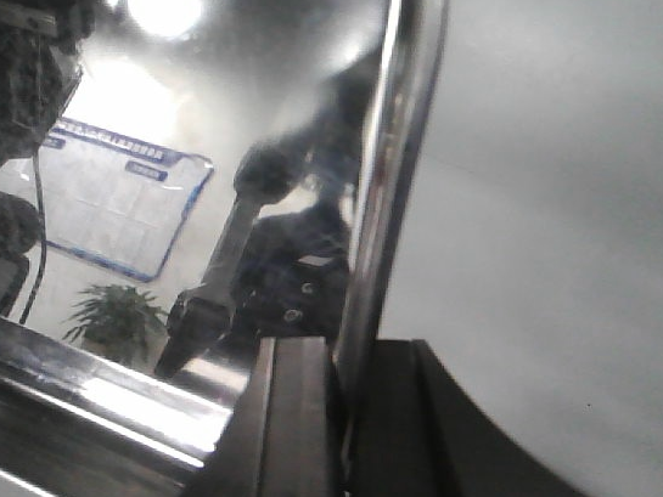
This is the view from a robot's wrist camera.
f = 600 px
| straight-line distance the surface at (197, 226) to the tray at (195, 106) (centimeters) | 3 |
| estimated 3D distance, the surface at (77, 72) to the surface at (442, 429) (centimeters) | 15 |
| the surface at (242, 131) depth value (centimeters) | 16 |
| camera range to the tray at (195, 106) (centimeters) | 16 |
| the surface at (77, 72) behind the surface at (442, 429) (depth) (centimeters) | 9 |
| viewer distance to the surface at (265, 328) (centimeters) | 16 |
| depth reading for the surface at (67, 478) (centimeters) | 18 |
